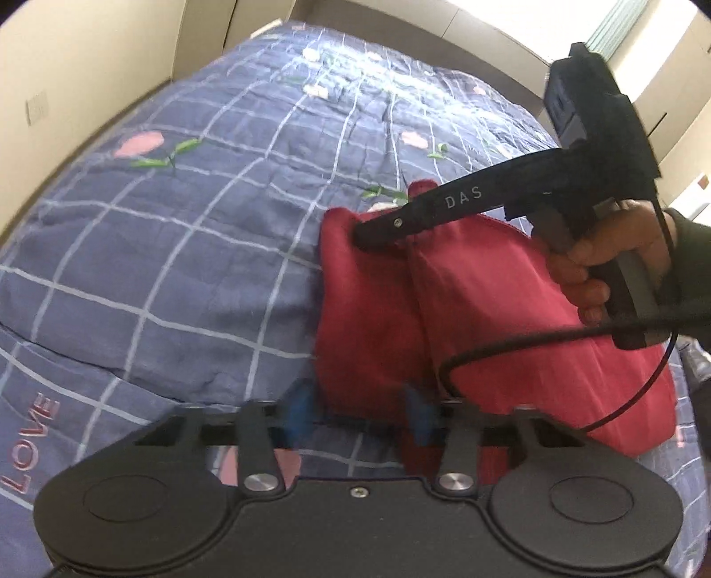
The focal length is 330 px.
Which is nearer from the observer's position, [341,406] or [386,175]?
[341,406]

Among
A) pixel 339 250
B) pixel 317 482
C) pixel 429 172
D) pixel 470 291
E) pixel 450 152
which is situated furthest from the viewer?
pixel 450 152

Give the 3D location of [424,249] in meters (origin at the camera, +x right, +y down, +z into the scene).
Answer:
(0.045, -0.041, 0.231)

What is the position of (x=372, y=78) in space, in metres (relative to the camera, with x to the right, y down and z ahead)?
(0.024, -0.443, 0.537)

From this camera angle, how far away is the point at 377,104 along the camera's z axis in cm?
44.9

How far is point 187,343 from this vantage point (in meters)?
0.149

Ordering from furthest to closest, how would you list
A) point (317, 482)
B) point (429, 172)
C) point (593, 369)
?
point (429, 172) → point (593, 369) → point (317, 482)

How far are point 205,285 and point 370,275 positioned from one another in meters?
0.096

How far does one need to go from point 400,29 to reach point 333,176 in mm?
1655

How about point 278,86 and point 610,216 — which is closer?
point 610,216

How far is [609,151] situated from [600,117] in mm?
16

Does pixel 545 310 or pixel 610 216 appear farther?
pixel 545 310

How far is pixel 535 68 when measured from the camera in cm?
115.1

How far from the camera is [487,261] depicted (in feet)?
0.871

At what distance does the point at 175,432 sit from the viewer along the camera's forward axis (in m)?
0.081

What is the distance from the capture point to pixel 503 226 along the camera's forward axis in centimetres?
30.3

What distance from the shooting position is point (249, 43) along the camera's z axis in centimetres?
49.9

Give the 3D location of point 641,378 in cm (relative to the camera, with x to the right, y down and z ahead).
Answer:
(32.5, 8.2, 27.5)

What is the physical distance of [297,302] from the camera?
189mm

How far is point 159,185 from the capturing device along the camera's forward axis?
195mm

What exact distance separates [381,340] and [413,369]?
23 mm

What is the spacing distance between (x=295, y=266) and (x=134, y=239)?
0.105 metres

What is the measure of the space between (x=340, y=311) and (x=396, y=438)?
0.073 meters
